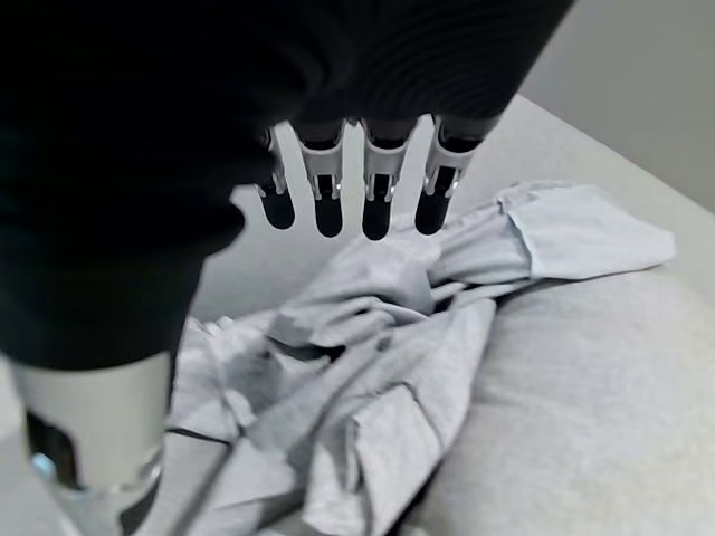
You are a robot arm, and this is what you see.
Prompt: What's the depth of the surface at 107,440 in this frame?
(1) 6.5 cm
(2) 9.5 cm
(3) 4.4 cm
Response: 1

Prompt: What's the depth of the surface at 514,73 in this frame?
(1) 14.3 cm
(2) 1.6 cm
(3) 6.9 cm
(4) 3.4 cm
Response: 3

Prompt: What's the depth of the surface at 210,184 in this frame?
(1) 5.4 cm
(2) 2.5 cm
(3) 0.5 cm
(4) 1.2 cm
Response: 1

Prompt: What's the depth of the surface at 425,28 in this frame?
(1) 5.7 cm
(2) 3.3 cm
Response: 1

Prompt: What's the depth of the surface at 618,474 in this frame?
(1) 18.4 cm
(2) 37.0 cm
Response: 1

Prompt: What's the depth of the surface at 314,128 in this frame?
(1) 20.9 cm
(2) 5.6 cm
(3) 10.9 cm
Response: 3

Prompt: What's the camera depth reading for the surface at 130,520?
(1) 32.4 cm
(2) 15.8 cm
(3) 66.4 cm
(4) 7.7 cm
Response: 4

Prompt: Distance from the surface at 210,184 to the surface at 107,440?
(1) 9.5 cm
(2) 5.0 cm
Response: 2

